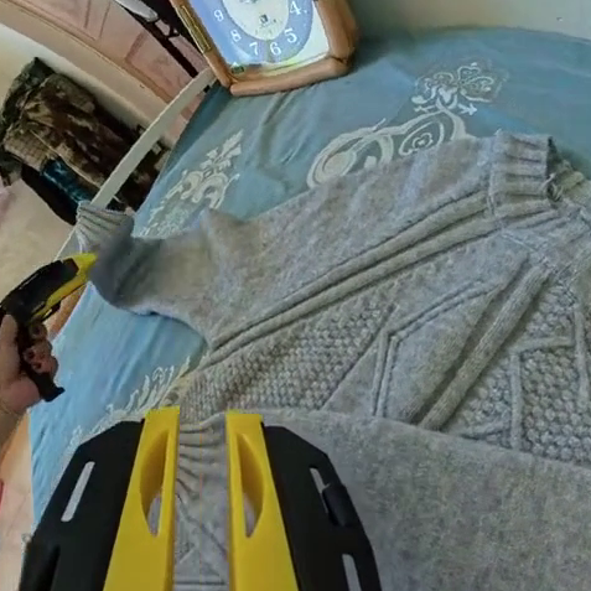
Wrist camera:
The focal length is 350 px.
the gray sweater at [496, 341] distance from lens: 164 millimeters
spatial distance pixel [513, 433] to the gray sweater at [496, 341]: 45 millimeters
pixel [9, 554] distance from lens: 1341 millimeters
